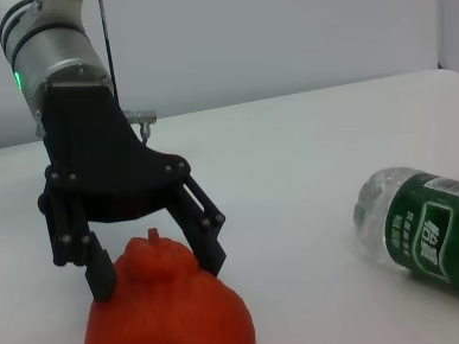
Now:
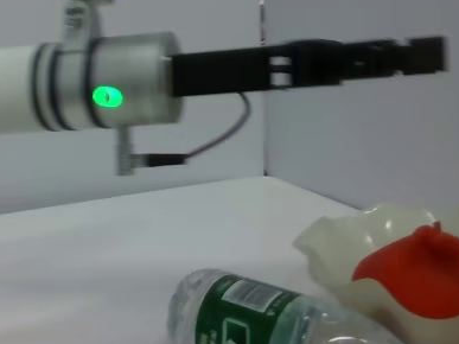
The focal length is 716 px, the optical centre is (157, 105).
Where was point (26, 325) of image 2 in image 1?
hidden
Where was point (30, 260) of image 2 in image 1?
[196, 163]
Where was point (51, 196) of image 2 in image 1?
[212, 99]
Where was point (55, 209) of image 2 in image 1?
[216, 112]
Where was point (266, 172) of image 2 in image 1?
[440, 65]
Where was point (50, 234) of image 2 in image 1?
[213, 137]
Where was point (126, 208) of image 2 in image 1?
[288, 108]
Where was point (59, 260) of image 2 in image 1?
[225, 162]
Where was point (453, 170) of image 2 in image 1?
out of view
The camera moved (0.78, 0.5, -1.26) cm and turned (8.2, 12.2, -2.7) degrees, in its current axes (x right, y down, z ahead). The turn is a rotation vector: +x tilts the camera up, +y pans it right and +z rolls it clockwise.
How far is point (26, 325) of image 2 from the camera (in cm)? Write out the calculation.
Match in image 1: hidden, so can't triangulate
Depth ≈ 53.7 cm
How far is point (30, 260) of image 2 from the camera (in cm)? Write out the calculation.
Match in image 1: (196, 163)
Lens distortion: small
Without the rotation = (196, 163) rotated by (-8.2, -12.2, 2.7) degrees = (36, 268)
Shift in y = 268 - 260 = 8 px, too small to triangulate
Depth ≈ 67.5 cm
